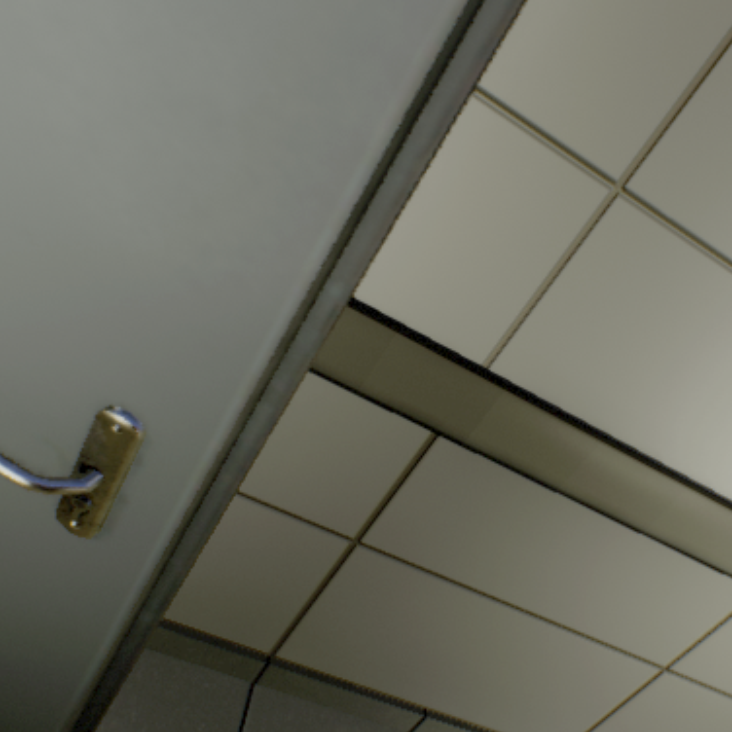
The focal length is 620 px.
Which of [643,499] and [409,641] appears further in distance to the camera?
[409,641]

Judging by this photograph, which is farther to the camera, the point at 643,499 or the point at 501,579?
the point at 501,579

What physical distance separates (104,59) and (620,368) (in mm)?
1019

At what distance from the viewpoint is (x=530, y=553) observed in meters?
1.51

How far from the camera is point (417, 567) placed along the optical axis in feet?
5.13

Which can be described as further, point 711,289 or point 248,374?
point 711,289

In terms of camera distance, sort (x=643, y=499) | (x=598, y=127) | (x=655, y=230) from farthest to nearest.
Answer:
1. (x=643, y=499)
2. (x=655, y=230)
3. (x=598, y=127)

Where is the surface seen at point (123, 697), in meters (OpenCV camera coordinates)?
(-0.58, 0.82, 1.64)

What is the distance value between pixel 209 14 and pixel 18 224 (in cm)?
34

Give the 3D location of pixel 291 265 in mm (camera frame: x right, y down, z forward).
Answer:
(-76, -108, 691)

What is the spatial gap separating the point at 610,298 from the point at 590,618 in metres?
0.94

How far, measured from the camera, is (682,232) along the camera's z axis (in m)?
1.08

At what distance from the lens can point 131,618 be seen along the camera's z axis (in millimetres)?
1023

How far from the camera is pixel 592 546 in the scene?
1483mm

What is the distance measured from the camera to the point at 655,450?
133cm

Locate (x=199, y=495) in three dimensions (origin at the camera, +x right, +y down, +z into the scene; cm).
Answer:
(-22, 18, 89)

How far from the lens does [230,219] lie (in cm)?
69

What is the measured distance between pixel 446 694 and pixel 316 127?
1713 millimetres

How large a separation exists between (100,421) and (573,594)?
126 centimetres

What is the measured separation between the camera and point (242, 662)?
1.77m

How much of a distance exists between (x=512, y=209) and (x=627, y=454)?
1.94ft

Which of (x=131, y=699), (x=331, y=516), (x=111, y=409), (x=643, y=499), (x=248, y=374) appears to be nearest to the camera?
(x=248, y=374)

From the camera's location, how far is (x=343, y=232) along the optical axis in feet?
2.21
